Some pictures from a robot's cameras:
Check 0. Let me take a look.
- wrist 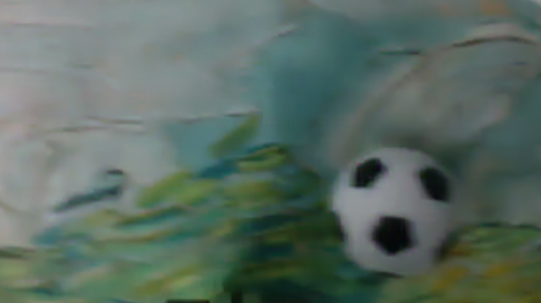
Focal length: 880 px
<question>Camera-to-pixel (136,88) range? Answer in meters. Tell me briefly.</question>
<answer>About 0.242 m from the camera.</answer>
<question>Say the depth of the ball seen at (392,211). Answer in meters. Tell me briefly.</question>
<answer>0.225 m or so.</answer>
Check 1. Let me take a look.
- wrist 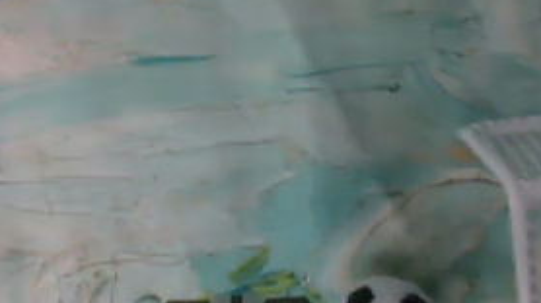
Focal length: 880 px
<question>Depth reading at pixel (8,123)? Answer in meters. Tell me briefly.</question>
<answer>About 0.287 m from the camera.</answer>
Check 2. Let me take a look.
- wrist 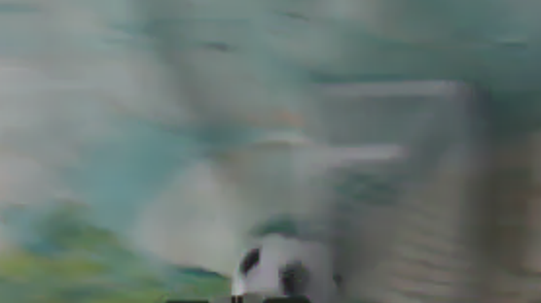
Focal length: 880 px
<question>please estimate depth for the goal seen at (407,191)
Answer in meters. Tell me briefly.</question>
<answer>I'd estimate 0.291 m.</answer>
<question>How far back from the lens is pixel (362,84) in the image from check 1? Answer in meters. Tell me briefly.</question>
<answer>Somewhere near 0.285 m.</answer>
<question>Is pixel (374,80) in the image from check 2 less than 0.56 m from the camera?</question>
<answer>Yes</answer>
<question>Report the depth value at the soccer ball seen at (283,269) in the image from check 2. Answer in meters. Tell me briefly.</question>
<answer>Around 0.285 m.</answer>
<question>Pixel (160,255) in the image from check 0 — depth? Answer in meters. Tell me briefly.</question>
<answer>I'd say 0.258 m.</answer>
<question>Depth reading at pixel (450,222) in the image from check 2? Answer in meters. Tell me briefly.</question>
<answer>I'd say 0.295 m.</answer>
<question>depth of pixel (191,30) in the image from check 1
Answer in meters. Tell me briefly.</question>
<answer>Roughly 0.280 m.</answer>
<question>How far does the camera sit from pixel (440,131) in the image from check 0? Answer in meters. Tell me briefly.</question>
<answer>Around 0.250 m.</answer>
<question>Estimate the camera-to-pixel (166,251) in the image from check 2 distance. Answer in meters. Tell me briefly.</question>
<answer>I'd estimate 0.292 m.</answer>
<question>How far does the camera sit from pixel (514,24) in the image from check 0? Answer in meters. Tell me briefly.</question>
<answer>About 0.241 m from the camera.</answer>
